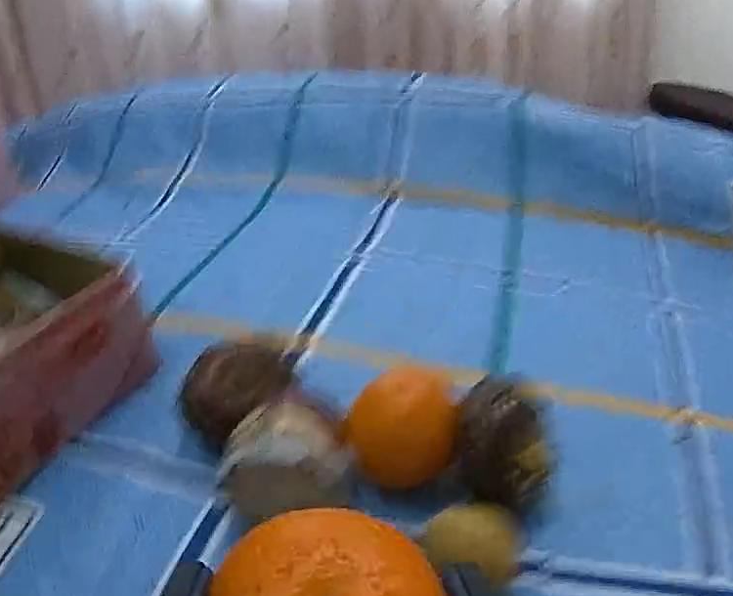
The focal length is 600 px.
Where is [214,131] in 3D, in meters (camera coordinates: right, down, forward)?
(-0.109, -0.127, 0.425)

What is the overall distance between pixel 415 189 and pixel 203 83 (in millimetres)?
216

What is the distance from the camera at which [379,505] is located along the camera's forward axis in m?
0.171

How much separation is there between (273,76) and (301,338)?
0.283 metres

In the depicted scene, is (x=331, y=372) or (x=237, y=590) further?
(x=331, y=372)

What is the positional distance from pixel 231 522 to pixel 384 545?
8.2 centimetres

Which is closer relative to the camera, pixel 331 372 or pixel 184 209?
pixel 331 372

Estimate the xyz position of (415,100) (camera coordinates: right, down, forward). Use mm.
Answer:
(34, -134, 389)

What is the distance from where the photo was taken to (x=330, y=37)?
52.17 inches

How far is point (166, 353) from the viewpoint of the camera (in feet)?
0.796

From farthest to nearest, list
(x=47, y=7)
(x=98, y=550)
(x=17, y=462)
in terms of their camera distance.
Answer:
(x=47, y=7), (x=17, y=462), (x=98, y=550)

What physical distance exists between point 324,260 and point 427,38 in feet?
4.320

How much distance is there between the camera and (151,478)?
183mm

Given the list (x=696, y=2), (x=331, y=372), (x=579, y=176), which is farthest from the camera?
(x=696, y=2)

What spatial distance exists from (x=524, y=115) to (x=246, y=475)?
11.67 inches

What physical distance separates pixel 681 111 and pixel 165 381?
1.936 m

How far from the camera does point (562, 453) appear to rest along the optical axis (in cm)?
18.7

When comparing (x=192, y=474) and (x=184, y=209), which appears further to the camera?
(x=184, y=209)

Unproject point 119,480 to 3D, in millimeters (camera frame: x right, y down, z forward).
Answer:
(-83, 59, 182)

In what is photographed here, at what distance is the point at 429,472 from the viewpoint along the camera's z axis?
0.551ft

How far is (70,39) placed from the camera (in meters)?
0.932

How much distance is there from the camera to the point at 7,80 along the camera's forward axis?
0.883m

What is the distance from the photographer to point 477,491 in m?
0.159
